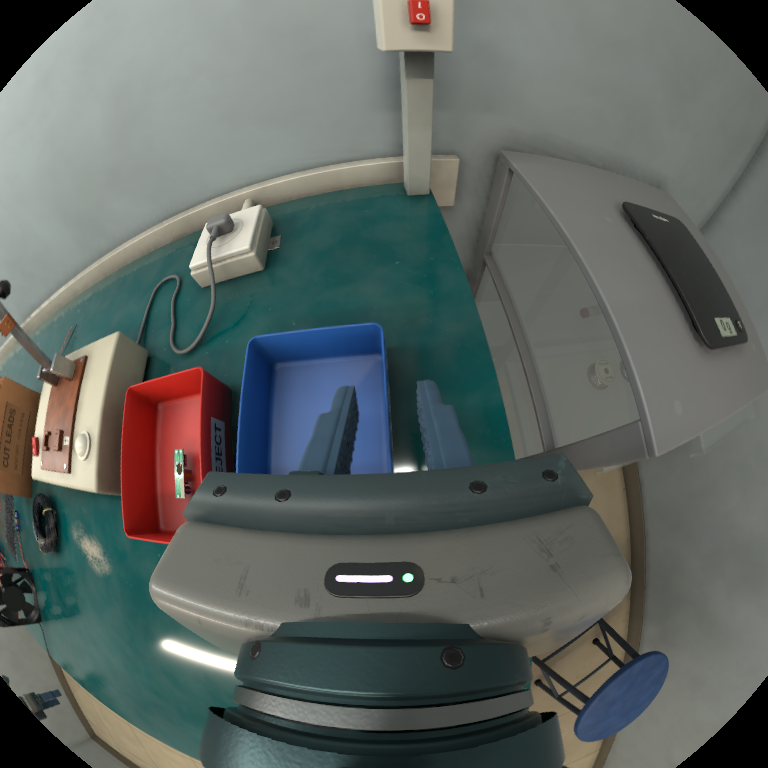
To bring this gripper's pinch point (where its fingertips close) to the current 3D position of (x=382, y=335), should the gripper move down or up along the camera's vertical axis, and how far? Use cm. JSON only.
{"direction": "up", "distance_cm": 4.2}

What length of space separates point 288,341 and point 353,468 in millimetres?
110

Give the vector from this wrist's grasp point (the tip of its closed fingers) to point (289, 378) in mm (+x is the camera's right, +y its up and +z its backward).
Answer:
(-84, 13, -81)

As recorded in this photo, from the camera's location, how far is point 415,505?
0.211 feet

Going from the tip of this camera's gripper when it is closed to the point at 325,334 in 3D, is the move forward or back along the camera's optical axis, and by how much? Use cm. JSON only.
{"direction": "forward", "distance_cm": 4.7}

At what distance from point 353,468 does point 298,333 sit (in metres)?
0.11

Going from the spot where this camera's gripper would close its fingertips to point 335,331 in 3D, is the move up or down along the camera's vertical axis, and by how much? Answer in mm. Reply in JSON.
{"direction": "up", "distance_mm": 47}

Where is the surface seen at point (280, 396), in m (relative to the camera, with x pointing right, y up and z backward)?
(-0.089, -0.011, -0.240)

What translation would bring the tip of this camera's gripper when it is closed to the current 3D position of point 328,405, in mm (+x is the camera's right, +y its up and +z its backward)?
(-47, -9, -71)

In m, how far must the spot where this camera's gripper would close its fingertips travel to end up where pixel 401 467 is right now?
0.08

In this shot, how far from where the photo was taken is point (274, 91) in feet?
0.66

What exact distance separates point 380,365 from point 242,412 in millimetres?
117

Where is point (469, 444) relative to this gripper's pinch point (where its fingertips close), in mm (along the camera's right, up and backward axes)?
(65, -39, -55)

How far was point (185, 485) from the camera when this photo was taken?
0.22m

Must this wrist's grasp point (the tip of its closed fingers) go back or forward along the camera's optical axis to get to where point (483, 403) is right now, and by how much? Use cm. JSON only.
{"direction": "forward", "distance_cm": 6.5}

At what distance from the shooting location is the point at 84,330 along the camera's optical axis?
0.31 m

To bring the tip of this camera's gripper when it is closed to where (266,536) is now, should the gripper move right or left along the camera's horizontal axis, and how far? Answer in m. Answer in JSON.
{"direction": "left", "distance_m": 0.029}

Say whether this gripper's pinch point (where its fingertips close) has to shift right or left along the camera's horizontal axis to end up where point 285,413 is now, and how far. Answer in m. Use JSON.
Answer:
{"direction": "left", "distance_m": 0.085}

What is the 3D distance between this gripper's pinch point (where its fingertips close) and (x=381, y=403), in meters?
0.07

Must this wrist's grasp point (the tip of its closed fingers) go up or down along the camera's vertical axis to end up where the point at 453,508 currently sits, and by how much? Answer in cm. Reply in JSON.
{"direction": "down", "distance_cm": 2.1}
